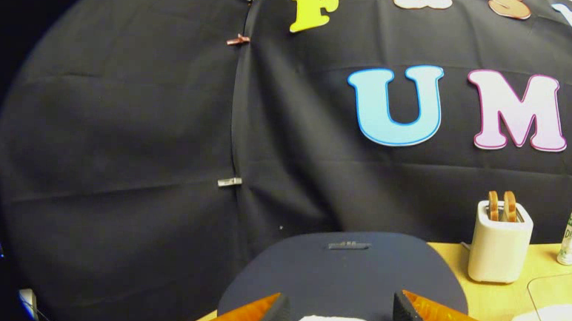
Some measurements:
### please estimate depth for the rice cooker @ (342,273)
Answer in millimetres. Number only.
202

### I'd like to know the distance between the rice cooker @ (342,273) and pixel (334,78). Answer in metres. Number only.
0.793

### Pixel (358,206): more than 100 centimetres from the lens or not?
No.

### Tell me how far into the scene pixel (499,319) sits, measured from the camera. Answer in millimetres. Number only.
192

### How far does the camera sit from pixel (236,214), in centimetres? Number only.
99.7

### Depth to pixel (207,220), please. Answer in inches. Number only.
34.6

